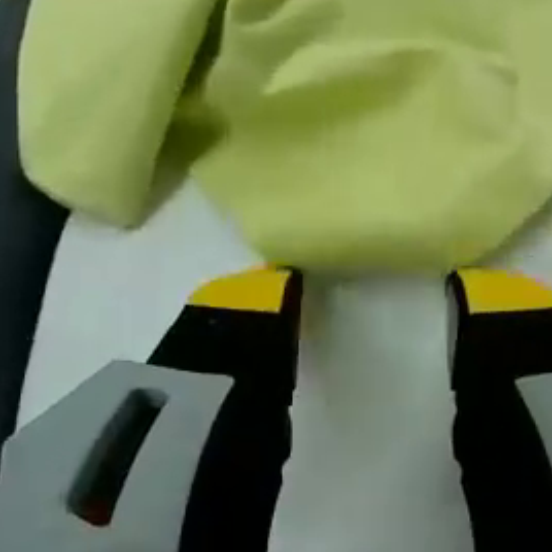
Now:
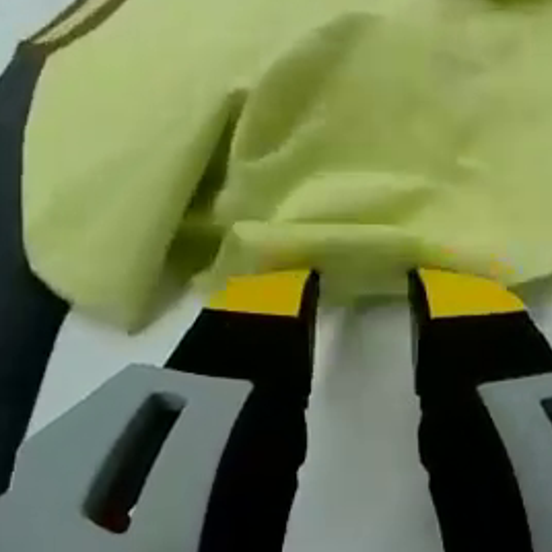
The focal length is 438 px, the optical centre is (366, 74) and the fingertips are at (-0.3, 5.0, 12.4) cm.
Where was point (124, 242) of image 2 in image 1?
[123, 131]
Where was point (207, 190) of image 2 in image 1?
[200, 71]
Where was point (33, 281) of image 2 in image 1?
[33, 193]
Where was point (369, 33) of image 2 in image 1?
out of view
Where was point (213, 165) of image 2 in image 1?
[206, 41]
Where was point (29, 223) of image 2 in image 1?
[26, 136]
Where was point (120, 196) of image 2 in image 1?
[118, 88]
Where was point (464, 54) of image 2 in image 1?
out of view
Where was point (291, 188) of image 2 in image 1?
[286, 56]
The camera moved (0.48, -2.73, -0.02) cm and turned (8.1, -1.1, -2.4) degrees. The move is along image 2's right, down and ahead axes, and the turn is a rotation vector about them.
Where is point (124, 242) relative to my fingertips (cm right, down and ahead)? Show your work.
Same point in image 1: (123, 131)
Lens distortion: too large to triangulate
Estimated depth ≈ 14.8 cm
Right of the camera ≈ -9.8 cm
Down from the camera ≈ 6.8 cm
From the fingertips = (right, down, depth) - fingertips = (-9.8, 6.8, 14.8) - (-0.3, 5.0, 12.4) = (-9.5, 1.8, 2.4) cm
Between the fingers? no
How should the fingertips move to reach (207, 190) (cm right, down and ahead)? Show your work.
Same point in image 1: (200, 71)
Lens distortion: too large to triangulate
Estimated depth ≈ 16.4 cm
Right of the camera ≈ -6.4 cm
Down from the camera ≈ 4.7 cm
From the fingertips = (right, down, depth) - fingertips = (-6.4, 4.7, 16.4) - (-0.3, 5.0, 12.4) = (-6.1, -0.3, 4.0) cm
Between the fingers? no
